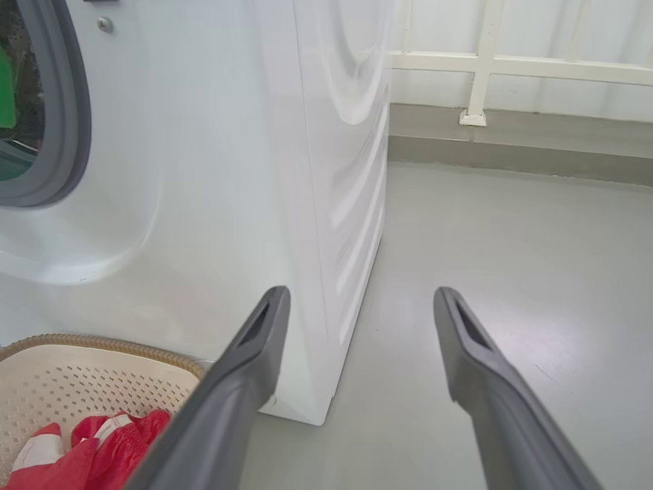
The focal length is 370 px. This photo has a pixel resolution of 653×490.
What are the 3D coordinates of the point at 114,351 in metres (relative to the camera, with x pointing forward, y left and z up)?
(0.433, 0.252, -0.126)

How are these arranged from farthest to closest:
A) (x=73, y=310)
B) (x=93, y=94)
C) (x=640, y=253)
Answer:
(x=640, y=253)
(x=73, y=310)
(x=93, y=94)

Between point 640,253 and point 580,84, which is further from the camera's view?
point 580,84

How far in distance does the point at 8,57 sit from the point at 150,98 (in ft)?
0.457

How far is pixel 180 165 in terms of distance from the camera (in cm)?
24.7

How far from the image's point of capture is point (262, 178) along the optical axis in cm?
23.4

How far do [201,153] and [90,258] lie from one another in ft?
0.735

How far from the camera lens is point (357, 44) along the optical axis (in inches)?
14.59

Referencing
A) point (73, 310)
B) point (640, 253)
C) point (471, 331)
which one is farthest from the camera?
point (640, 253)

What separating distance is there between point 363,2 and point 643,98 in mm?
1110

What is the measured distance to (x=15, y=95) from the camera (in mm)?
297

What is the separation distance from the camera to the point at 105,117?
26.6 cm

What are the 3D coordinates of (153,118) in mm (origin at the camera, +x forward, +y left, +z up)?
(251, 115, 84)

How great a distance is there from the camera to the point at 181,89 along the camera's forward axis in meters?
0.213

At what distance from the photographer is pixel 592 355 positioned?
1.748ft

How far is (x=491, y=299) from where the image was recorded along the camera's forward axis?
63.9cm

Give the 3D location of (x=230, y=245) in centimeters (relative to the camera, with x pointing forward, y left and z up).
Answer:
(28.1, 7.4, -0.1)

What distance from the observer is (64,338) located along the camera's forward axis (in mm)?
439

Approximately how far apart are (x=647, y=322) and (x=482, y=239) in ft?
1.079

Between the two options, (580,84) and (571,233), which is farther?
(580,84)

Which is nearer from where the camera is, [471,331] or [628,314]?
[471,331]

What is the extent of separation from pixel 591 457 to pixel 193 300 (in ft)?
1.681

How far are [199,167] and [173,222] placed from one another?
0.061 metres
